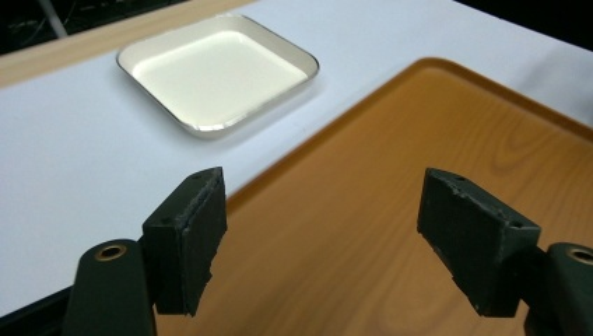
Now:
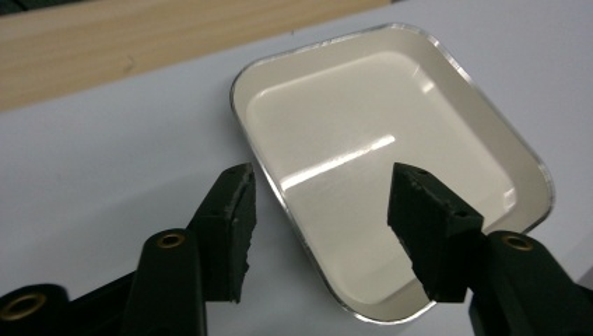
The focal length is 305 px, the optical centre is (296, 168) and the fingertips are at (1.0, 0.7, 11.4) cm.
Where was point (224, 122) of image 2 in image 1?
[120, 80]
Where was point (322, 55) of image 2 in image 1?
[177, 37]
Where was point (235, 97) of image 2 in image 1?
[122, 64]
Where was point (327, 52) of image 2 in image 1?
[180, 35]
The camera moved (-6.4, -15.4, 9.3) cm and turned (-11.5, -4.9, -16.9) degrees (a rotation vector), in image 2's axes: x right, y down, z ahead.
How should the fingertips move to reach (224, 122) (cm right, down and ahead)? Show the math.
Same point in image 1: (120, 80)
Lens distortion: small
Corrected for the turn = (120, 80) rotated by (11.5, 4.9, 16.9) degrees = (181, -33)
Shift in y = -33 − 122 = -155 px
Pixels from centre = -33 − 168 = -201 px
Depth = (focal length × move down − pixels from centre × move ahead) ÷ shift = (305 × (-15.4) − (-201) × 9.3) ÷ (-155) = (-4697 − (-1869.3)) ÷ (-155) = -2827.7 ÷ (-155) = 18.2 cm
Right of the camera = (x − centre x) × depth ÷ focal length = (224 − 296) × 18.2 ÷ 305 = -4.3 cm
Down from the camera = (y − centre y) × depth ÷ focal length = (122 − 168) × 18.2 ÷ 305 = -2.7 cm
From the fingertips = (right, down, depth) − fingertips = (-4.3, -2.7, 18.2) − (1.0, 0.7, 11.4) = (-5.3, -3.4, 6.8) cm
Would closing now pinch that exact spot? no
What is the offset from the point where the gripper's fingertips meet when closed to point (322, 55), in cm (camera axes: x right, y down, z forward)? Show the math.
Same point in image 1: (177, 37)
Lens distortion: small
Corrected for the turn = (177, 37) rotated by (11.5, 4.9, 16.9) degrees = (249, -68)
Shift in y = -68 − 55 = -123 px
Pixels from centre = -68 − 168 = -236 px
Depth = (focal length × move down − pixels from centre × move ahead) ÷ shift = (305 × (-15.4) − (-236) × 9.3) ÷ (-123) = (-4697 − (-2194.8)) ÷ (-123) = -2502.2 ÷ (-123) = 20.3 cm
Right of the camera = (x − centre x) × depth ÷ focal length = (322 − 296) × 20.3 ÷ 305 = 1.7 cm
Down from the camera = (y − centre y) × depth ÷ focal length = (55 − 168) × 20.3 ÷ 305 = -7.5 cm
From the fingertips = (right, down, depth) − fingertips = (1.7, -7.5, 20.3) − (1.0, 0.7, 11.4) = (0.7, -8.2, 8.9) cm
Would closing now pinch that exact spot? no
